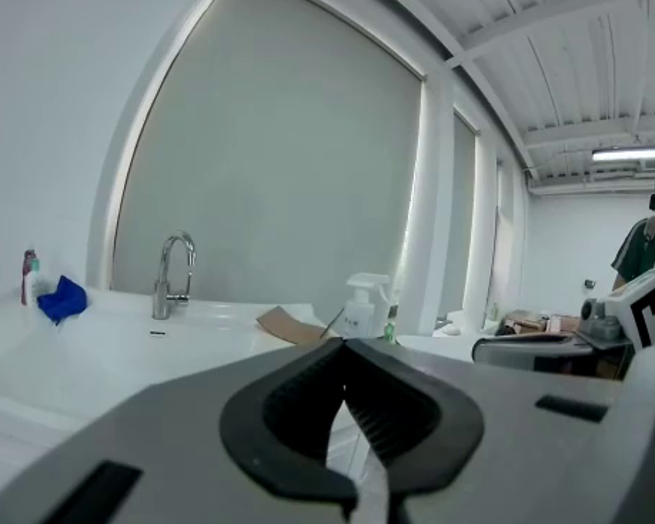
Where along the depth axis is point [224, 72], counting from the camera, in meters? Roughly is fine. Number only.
0.68

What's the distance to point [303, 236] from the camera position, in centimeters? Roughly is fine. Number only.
101

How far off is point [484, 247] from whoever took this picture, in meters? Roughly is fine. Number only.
1.92

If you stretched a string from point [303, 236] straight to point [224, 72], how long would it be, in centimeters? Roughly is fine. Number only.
84

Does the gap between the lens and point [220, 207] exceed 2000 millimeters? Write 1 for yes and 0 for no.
0

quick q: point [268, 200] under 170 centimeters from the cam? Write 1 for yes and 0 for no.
1

